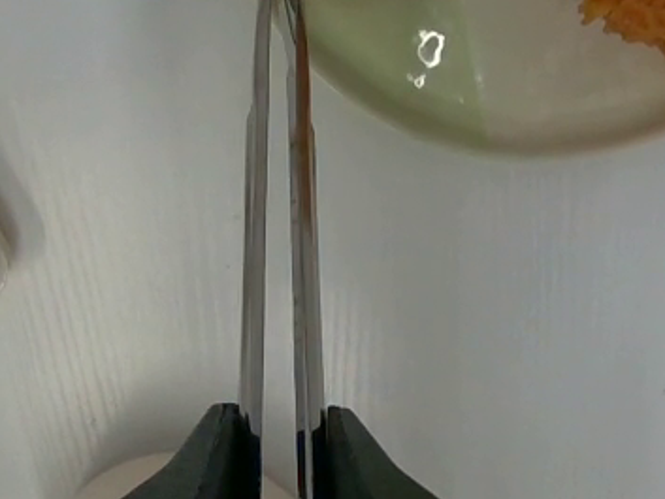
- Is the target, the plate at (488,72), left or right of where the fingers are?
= right
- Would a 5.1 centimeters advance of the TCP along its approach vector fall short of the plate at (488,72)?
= yes
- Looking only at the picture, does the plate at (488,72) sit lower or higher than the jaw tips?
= higher
